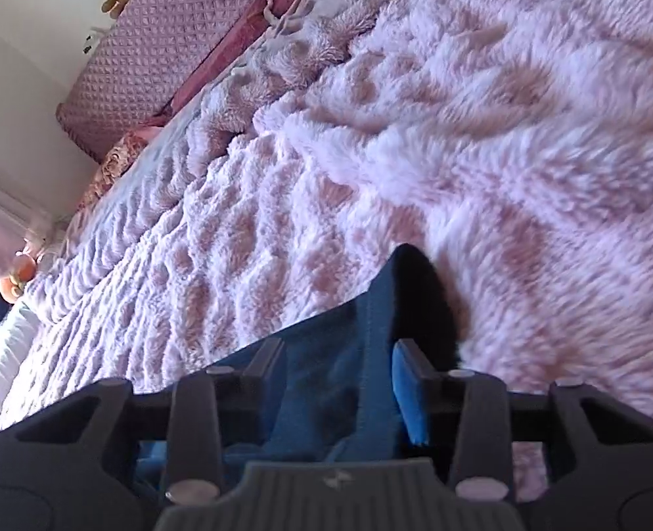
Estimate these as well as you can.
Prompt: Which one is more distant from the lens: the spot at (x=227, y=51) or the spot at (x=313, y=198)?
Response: the spot at (x=227, y=51)

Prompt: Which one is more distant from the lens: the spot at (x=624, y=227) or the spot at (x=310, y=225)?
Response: the spot at (x=310, y=225)

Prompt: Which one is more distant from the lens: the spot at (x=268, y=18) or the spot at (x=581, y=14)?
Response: the spot at (x=268, y=18)

